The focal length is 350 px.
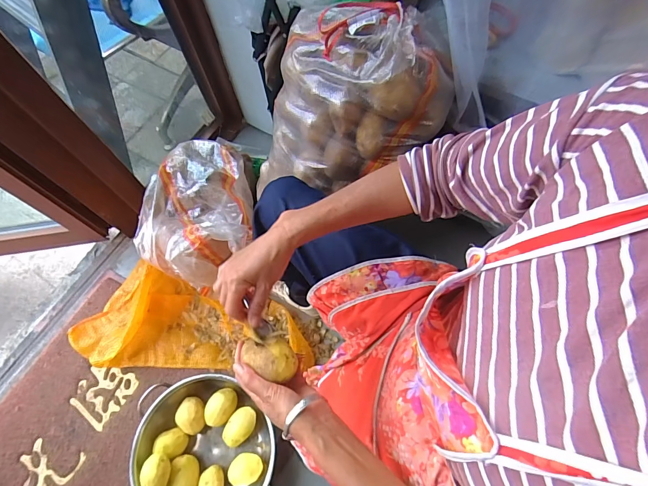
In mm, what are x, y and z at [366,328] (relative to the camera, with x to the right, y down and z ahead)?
(63, 126, 522)

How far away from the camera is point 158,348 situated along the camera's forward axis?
908mm

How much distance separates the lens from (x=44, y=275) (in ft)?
3.919

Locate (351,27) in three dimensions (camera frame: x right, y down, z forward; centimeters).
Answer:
(4.0, -32.1, 52.5)

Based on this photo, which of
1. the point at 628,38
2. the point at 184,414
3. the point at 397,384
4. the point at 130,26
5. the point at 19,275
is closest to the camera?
the point at 397,384

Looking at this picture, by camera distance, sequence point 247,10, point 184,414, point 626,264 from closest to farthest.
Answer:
1. point 626,264
2. point 247,10
3. point 184,414

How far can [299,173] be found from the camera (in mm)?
672

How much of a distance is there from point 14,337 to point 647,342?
52.39 inches

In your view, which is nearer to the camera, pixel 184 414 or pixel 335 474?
pixel 335 474

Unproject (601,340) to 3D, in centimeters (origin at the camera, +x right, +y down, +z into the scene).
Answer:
(14.6, 5.2, 18.8)

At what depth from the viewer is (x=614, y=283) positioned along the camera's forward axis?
0.635ft

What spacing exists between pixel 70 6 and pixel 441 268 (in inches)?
41.16

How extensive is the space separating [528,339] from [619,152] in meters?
0.127

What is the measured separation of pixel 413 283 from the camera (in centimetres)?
50.8

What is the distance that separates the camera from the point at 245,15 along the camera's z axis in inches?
26.61

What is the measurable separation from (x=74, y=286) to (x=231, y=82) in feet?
2.470

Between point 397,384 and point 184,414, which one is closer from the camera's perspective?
point 397,384

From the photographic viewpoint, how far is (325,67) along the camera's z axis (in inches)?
21.58

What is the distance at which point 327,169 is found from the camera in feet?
2.076

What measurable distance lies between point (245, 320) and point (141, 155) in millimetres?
1146

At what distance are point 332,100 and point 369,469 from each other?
1.635ft

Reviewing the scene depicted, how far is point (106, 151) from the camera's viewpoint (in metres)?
0.878

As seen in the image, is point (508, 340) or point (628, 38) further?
point (628, 38)
